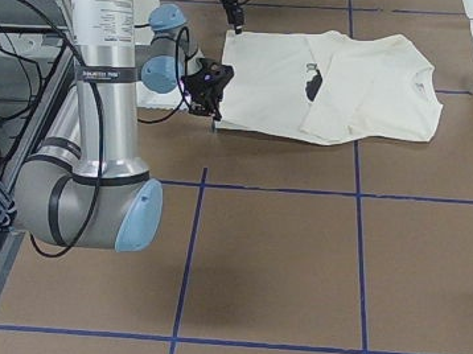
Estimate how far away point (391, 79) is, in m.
1.473
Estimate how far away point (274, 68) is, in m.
1.514
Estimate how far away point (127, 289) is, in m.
1.086
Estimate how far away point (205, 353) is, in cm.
100.6
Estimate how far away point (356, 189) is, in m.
1.251
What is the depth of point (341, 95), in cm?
142.8
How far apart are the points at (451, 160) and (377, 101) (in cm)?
28.4
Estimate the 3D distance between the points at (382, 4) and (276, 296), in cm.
116.9
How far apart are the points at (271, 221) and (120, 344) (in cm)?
43.8
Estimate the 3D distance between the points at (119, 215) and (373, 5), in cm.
134.8
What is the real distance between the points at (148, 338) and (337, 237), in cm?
48.5
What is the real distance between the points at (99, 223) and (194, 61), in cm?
53.1
